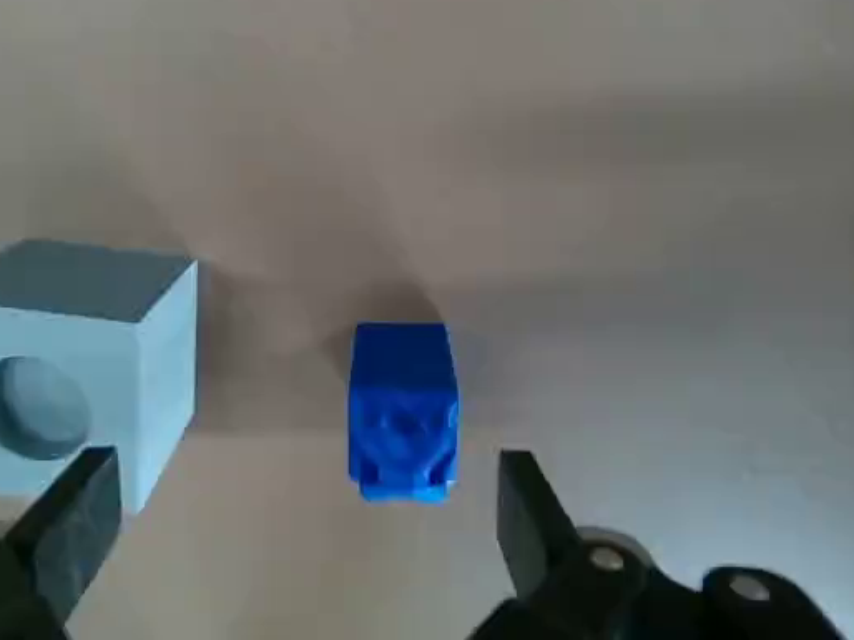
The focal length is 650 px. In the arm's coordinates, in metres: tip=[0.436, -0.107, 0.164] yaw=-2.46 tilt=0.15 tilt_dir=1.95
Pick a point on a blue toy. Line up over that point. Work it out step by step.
Blue toy: pixel (404, 386)
Spot straight below the gripper: (351, 262)
Error right in the image: about 0.025 m
Error up in the image: about -0.032 m
Image right, in the arm's axes = (cos(yaw), sin(yaw)) = (cos(-2.46), sin(-2.46)) = (-0.777, -0.630)
Image up, in the arm's axes = (-sin(yaw), cos(yaw)) = (0.630, -0.777)
Move = error right * image right + error up * image up = 0.025 * (-0.777, -0.630) + (-0.032) * (0.630, -0.777) = (-0.040, 0.009) m
Goal = tip + move = (0.436, -0.107) + (-0.040, 0.009) = (0.396, -0.098) m
Distance to move = sqrt((-0.040)^2 + 0.009^2) = 0.041 m
Lined up before the move (within 0.02 m)? 0.041 >= 0.02, so no
